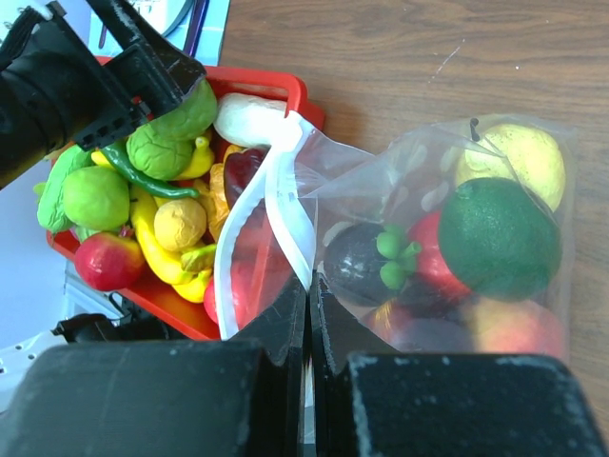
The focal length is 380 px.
Prompt: Which is farther away in this picture, point (x=43, y=281) or point (x=10, y=135)? Answer in a sentence.
Response: Of point (x=43, y=281) and point (x=10, y=135), the one with the larger depth is point (x=43, y=281).

Prompt: What's the depth of point (x=551, y=155) in this frame? Round it. Answer in a sentence.
Response: The camera sees point (x=551, y=155) at a depth of 9 in.

Prompt: How far back from the lens is point (x=22, y=65)? Round it. Answer in a sentence.
Response: From the viewpoint of this photo, point (x=22, y=65) is 9 in away.

Prompt: Say the depth of point (x=393, y=129). Round it. Answer in a sentence.
Response: From the viewpoint of this photo, point (x=393, y=129) is 14 in away.

Prompt: Camera-to-point (x=483, y=224) range? Round it. Answer in a sentence.
Response: Measured from the camera, point (x=483, y=224) is 9 in away.

